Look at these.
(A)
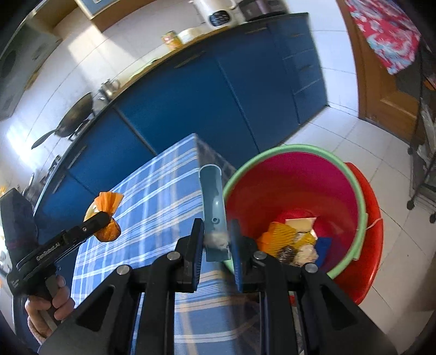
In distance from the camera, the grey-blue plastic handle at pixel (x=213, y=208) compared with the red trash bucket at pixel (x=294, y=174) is closer.
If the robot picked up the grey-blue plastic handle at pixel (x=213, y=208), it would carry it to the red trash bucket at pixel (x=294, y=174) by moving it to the right in the frame.
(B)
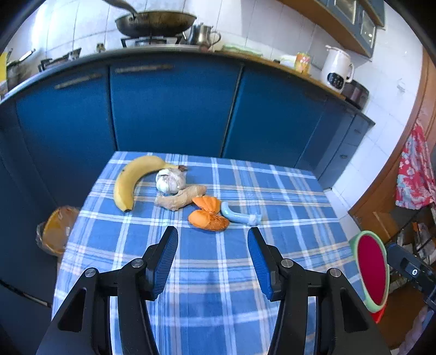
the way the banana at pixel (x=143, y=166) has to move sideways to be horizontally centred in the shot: right.
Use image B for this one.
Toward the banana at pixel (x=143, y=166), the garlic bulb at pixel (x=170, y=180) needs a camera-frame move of 6 cm left, 3 cm up and 2 cm forward.
